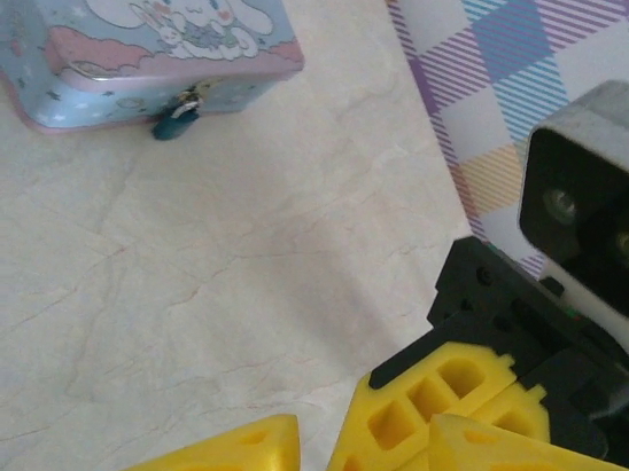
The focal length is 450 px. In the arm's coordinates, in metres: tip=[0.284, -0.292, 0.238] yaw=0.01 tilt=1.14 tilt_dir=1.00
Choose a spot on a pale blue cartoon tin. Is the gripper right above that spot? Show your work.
Pale blue cartoon tin: pixel (93, 59)
Going straight down, the gripper lands at: (29, 452)
Error right in the image ≈ -0.038 m, ignoring height (the point only appears right of the landing spot because of the viewpoint)
Error up in the image ≈ 0.173 m
Image right, in the arm's axes = (cos(yaw), sin(yaw)) = (cos(0.01), sin(0.01)) = (1.000, 0.010)
Image up, in the arm's axes = (-sin(yaw), cos(yaw)) = (-0.010, 1.000)
Move = error right * image right + error up * image up = -0.038 * (1.000, 0.010) + 0.173 * (-0.010, 1.000) = (-0.040, 0.173) m
Target = tip + move = (0.284, -0.292) + (-0.040, 0.173) = (0.244, -0.119) m
Distance to move = sqrt((-0.040)^2 + 0.173^2) = 0.178 m
Lined up (within 0.02 m)? 0.178 >= 0.02, so no
